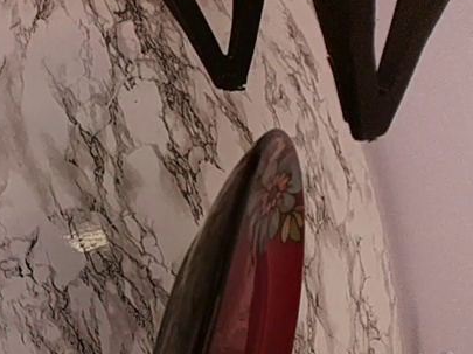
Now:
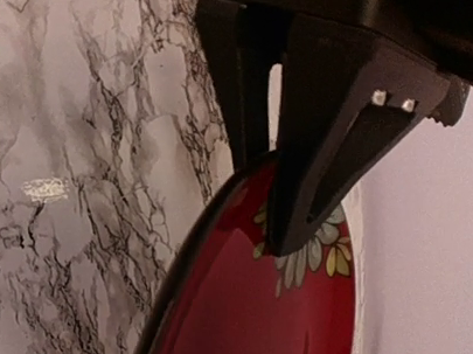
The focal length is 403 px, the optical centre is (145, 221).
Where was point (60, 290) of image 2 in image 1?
[60, 312]
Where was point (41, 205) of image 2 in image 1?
[35, 238]
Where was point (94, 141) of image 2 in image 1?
[78, 178]
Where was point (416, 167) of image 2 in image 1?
[424, 156]
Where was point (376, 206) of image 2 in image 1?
[392, 203]
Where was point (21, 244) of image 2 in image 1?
[20, 274]
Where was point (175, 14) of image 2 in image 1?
[144, 52]
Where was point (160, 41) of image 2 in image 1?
[132, 79]
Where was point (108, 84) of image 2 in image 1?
[85, 126]
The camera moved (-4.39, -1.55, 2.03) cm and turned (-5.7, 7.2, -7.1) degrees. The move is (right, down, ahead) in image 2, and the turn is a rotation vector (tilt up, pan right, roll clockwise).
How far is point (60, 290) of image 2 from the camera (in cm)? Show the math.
In image 1: (60, 312)
Lens distortion: small
Without the rotation = (60, 312) rotated by (5.7, -7.2, 7.1) degrees = (-1, 259)
Disparity in x = -1 - 60 = -61 px
Pixels from centre = -1 - 145 = -146 px
Depth = (focal length * move right - pixels from centre * move ahead) / disparity = (403 * (-4.39) - (-146) * 2.03) / (-61) = (-1769.17 - (-296.38)) / (-61) = -1472.79 / (-61) = 24.1 cm
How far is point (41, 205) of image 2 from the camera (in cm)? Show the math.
In image 1: (35, 238)
Lens distortion: small
Without the rotation = (35, 238) rotated by (5.7, -7.2, 7.1) degrees = (-21, 180)
Disparity in x = -21 - 41 = -62 px
Pixels from centre = -21 - 145 = -166 px
Depth = (focal length * move right - pixels from centre * move ahead) / disparity = (403 * (-4.39) - (-166) * 2.03) / (-62) = (-1769.17 - (-336.98)) / (-62) = -1432.19 / (-62) = 23.1 cm
